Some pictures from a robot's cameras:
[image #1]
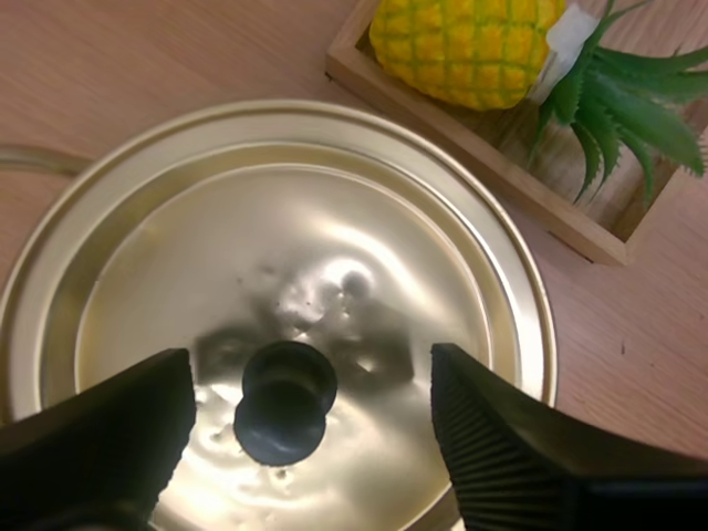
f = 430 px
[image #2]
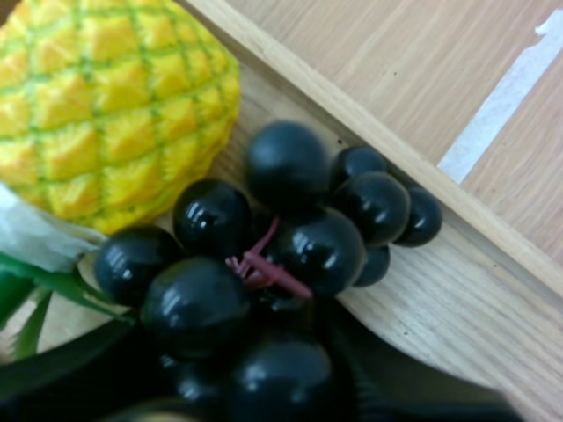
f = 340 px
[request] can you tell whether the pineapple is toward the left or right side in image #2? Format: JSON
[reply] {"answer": "left"}
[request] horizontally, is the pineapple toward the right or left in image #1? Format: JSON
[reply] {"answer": "right"}
